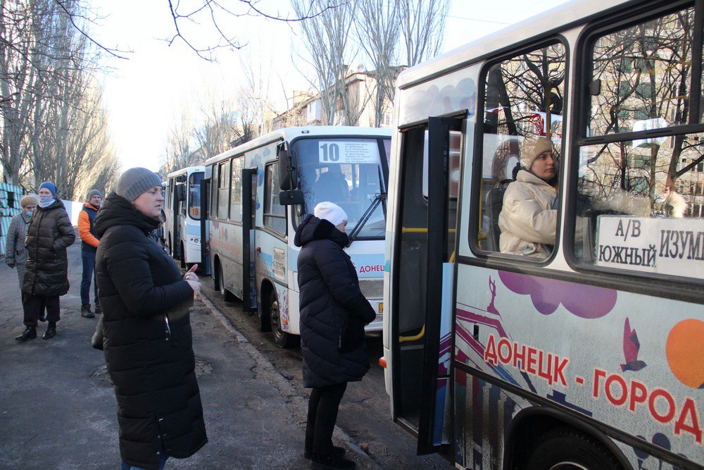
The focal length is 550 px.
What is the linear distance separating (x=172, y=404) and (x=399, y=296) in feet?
5.81

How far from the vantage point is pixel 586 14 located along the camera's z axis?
2406mm

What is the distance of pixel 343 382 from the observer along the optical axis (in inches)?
145

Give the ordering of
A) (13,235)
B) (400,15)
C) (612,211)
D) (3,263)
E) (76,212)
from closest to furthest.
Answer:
(612,211), (13,235), (3,263), (400,15), (76,212)

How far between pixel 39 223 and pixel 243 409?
156 inches

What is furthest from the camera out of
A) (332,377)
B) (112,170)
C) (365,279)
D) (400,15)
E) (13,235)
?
(112,170)

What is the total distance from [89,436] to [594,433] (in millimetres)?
3686

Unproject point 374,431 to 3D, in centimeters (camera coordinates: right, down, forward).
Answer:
(19, 168, 470)

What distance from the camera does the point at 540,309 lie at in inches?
102

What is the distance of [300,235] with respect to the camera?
3.81 m

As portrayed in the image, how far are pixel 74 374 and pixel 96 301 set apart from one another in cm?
240

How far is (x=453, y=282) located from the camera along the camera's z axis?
3219 millimetres

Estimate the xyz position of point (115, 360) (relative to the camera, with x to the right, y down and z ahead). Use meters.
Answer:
(-1.15, 0.61, 2.69)

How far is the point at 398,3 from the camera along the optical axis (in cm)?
2162

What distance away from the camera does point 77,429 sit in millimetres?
4383

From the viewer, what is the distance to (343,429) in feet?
15.5

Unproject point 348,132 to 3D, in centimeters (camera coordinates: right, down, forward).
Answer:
(-4, -124, 671)

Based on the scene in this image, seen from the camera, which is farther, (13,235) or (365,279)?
(13,235)

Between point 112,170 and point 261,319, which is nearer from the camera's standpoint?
point 261,319

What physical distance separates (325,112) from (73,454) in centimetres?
2278

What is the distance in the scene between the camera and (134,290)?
2.59 meters

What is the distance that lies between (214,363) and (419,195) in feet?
11.3

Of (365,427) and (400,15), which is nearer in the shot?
(365,427)
